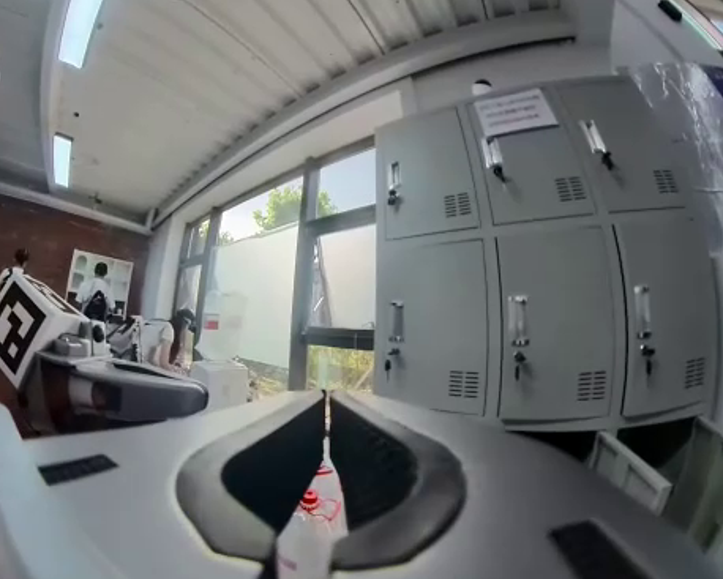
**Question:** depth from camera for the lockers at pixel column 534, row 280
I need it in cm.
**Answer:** 48.5 cm

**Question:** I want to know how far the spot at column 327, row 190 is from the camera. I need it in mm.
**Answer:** 1823 mm

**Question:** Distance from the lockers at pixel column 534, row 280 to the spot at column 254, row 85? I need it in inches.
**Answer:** 83.0 in

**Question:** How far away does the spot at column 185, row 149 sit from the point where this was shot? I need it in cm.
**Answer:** 184.1 cm

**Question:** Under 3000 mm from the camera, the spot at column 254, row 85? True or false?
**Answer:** true

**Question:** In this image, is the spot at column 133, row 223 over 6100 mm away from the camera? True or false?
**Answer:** false

